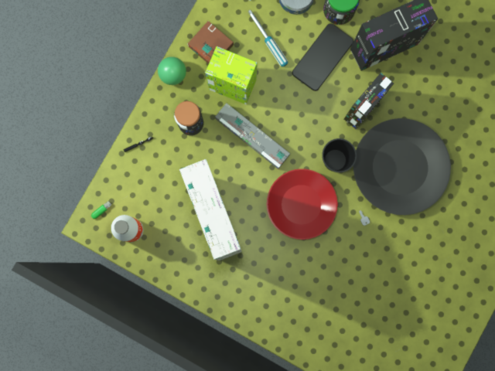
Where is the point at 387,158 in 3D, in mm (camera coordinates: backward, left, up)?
(-1832, -331, 63)

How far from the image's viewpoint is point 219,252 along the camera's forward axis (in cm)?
150.3

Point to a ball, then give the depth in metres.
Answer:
(172,70), 1.790 metres

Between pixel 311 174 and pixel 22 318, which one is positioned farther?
pixel 22 318

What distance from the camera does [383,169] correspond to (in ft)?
6.00

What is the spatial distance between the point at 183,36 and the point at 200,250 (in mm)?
513

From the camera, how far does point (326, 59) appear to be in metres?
1.85

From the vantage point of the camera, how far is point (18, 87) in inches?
102.65

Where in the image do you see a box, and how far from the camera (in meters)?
(209, 42), 1.837 meters

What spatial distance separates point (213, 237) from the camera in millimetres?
1506

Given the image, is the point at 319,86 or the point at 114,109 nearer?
the point at 319,86

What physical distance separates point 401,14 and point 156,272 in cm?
80.0

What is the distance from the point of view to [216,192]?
4.970ft

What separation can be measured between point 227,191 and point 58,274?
0.43 metres

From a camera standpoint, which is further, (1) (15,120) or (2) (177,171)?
(1) (15,120)

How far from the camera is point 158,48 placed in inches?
103.20

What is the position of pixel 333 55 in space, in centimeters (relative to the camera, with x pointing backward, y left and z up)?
(-185.3, -20.6, 31.1)

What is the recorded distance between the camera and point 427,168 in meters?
1.83

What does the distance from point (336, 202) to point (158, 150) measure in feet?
1.44
